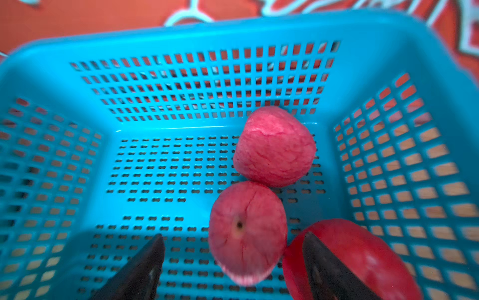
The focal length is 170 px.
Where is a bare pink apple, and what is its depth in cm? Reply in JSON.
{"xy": [248, 226], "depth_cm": 11.4}
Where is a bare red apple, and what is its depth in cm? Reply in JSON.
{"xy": [273, 157], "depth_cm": 13.5}
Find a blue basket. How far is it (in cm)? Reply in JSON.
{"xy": [125, 110], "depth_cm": 20.7}
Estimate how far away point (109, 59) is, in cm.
15.6
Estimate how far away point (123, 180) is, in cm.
20.6
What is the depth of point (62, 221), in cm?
17.4
